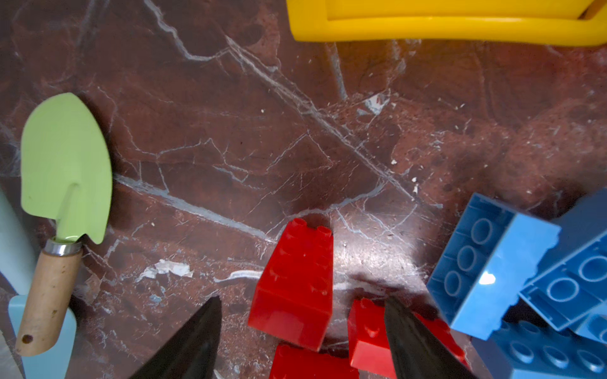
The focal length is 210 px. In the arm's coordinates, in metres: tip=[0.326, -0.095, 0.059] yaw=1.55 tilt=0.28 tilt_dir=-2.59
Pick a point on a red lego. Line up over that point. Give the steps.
Red lego: at (291, 308)
Spot straight below the gripper: (300, 311)
Gap right in the image ≈ -0.003 m
Gap up in the image ≈ 0.008 m
Image right, in the arm's axes = (cos(yaw), sin(yaw)) = (cos(1.55), sin(1.55)) = (0.021, 1.000)
Image up, in the arm's axes = (-sin(yaw), cos(yaw)) = (-1.000, 0.021)
Move = gap right * image right + gap up * image up = -0.003 * (0.021, 1.000) + 0.008 * (-1.000, 0.021) = (-0.008, -0.003) m
Goal = tip + move = (0.326, -0.095) + (-0.008, -0.003) = (0.318, -0.098) m
Distance to move = sqrt((-0.008)^2 + (-0.003)^2) = 0.009 m
Already lined up (within 0.02 m)? 0.009 < 0.02, so yes
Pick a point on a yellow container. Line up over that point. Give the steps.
Yellow container: at (490, 15)
Spot straight below the gripper: (300, 311)
Gap right in the image ≈ 0.066 m
Gap up in the image ≈ 0.111 m
Image right, in the arm's axes = (cos(yaw), sin(yaw)) = (cos(1.55), sin(1.55)) = (0.021, 1.000)
Image up, in the arm's axes = (-sin(yaw), cos(yaw)) = (-1.000, 0.021)
Move = gap right * image right + gap up * image up = 0.066 * (0.021, 1.000) + 0.111 * (-1.000, 0.021) = (-0.110, 0.068) m
Goal = tip + move = (0.326, -0.095) + (-0.110, 0.068) = (0.216, -0.027) m
Distance to move = sqrt((-0.110)^2 + 0.068^2) = 0.129 m
Already lined up (within 0.02 m)? 0.129 >= 0.02, so no
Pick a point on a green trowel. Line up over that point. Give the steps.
Green trowel: at (66, 170)
Spot straight below the gripper: (300, 311)
Gap right in the image ≈ -0.182 m
Gap up in the image ≈ 0.048 m
Image right, in the arm's axes = (cos(yaw), sin(yaw)) = (cos(1.55), sin(1.55)) = (0.021, 1.000)
Image up, in the arm's axes = (-sin(yaw), cos(yaw)) = (-1.000, 0.021)
Move = gap right * image right + gap up * image up = -0.182 * (0.021, 1.000) + 0.048 * (-1.000, 0.021) = (-0.052, -0.181) m
Goal = tip + move = (0.326, -0.095) + (-0.052, -0.181) = (0.274, -0.276) m
Distance to move = sqrt((-0.052)^2 + (-0.181)^2) = 0.188 m
Already lined up (within 0.02 m)? 0.188 >= 0.02, so no
